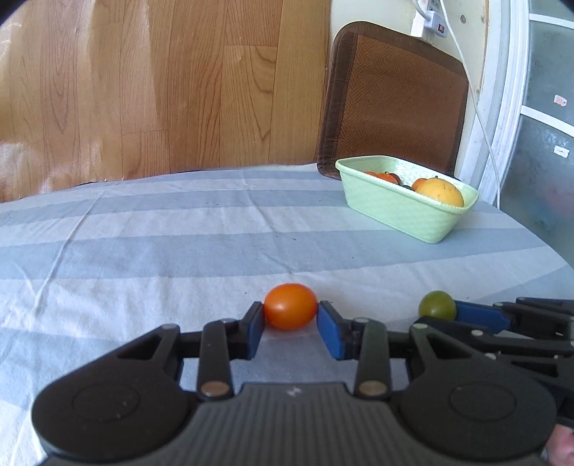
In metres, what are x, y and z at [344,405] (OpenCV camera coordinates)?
(0.011, 0.036, 0.052)

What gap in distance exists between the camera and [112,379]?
54 millimetres

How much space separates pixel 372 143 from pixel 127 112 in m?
0.462

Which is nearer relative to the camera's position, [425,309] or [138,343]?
[138,343]

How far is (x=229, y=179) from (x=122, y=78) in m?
0.269

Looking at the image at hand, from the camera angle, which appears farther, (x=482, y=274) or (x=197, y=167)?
(x=197, y=167)

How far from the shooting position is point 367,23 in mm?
336

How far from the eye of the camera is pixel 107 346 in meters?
0.126

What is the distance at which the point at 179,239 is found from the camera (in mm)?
232

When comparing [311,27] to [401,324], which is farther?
[311,27]

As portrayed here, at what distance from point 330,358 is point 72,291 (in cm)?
19.8

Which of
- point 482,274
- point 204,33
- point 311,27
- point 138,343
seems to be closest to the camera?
point 138,343

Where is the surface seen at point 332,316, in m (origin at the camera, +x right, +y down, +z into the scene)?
(0.018, 0.034, 0.124)

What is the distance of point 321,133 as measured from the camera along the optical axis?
45.9 cm

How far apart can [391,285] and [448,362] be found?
0.494ft

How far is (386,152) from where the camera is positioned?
1.683 ft

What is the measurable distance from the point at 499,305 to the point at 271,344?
15.6 cm

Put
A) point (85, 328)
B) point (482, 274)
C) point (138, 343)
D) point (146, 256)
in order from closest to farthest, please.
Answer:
point (138, 343), point (85, 328), point (146, 256), point (482, 274)

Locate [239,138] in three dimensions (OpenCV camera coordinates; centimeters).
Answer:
(-9.6, -19.0, 43.4)

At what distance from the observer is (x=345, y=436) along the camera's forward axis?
1.68 inches

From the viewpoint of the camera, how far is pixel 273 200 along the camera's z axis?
326 mm

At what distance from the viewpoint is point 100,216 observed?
0.254 metres

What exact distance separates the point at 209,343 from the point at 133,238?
19.4 cm
